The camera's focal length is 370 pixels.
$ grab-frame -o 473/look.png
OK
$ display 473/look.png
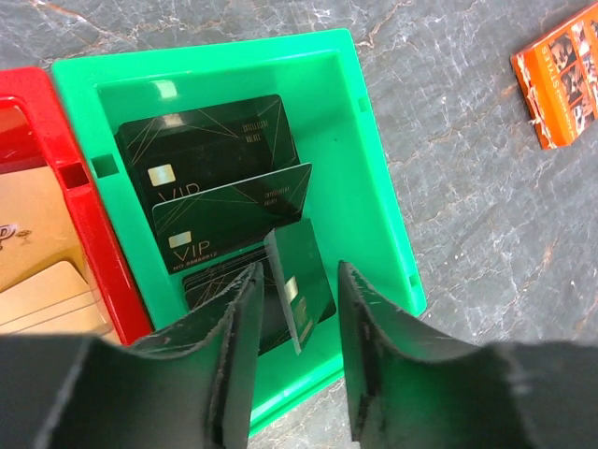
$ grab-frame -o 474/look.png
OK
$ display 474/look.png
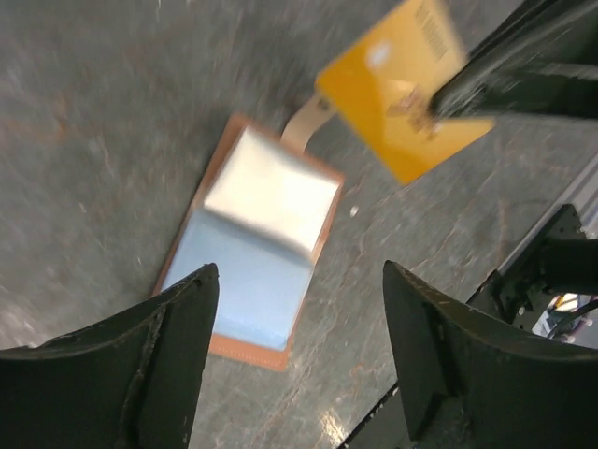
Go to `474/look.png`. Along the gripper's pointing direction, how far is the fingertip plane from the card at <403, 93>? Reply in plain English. About 6.6 centimeters, forward only.
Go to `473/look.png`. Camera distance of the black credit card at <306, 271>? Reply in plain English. 21.9 centimeters.
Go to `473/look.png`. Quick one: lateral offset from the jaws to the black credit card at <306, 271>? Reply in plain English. Roughly 0.4 centimeters to the right for the black credit card at <306, 271>.
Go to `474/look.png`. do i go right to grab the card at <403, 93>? yes
